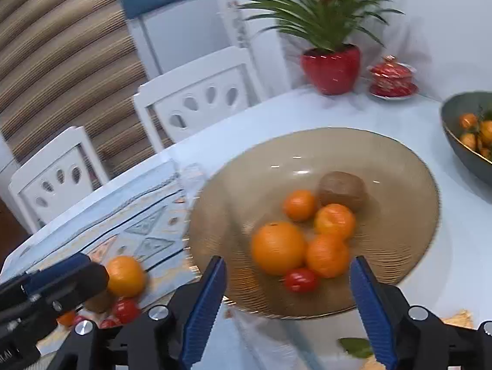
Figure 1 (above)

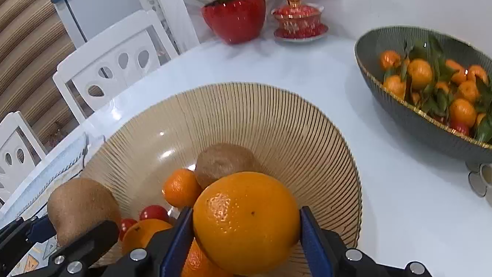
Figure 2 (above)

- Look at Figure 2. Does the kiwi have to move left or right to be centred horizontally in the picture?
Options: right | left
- right
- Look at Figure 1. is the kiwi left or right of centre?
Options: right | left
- right
